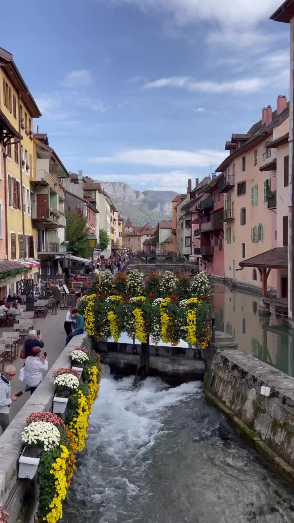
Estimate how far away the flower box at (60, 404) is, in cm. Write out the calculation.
Opposite edges: (60, 397), (60, 414)
True size ≈ 27.6 cm
Size in the image = 414 - 397 = 17 px
Focal length ≈ 420 px
Distance = focal length × true size / size in the image = 420 × 27.6 / 17 = 681.9 cm
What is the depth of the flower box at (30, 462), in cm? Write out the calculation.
Opposite edges: (31, 446), (27, 479)
True size ≈ 39.3 cm
Size in the image = √((31 - 27)² + (479 - 446)²) = 33 px
Distance = focal length × true size / size in the image = 420 × 39.3 / 33 = 500.2 cm
